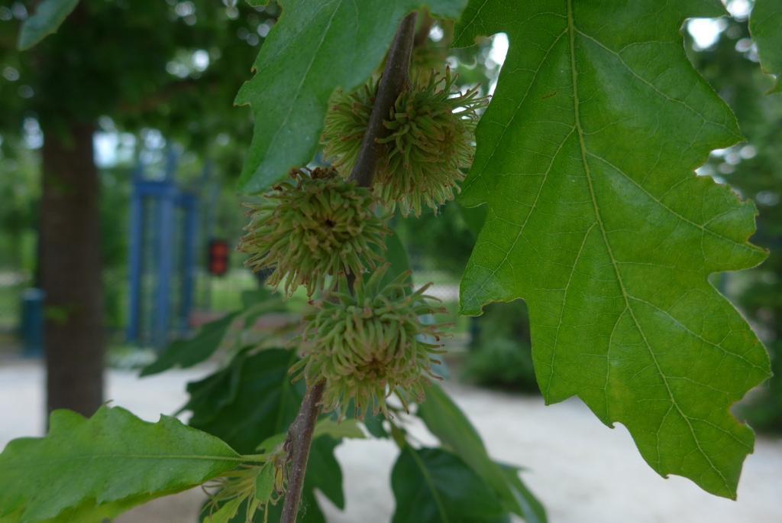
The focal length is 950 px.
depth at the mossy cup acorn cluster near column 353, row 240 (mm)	180
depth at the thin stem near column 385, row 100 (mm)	181
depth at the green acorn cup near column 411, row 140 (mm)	182
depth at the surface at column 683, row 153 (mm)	161
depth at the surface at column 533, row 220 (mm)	168
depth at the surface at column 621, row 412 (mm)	167
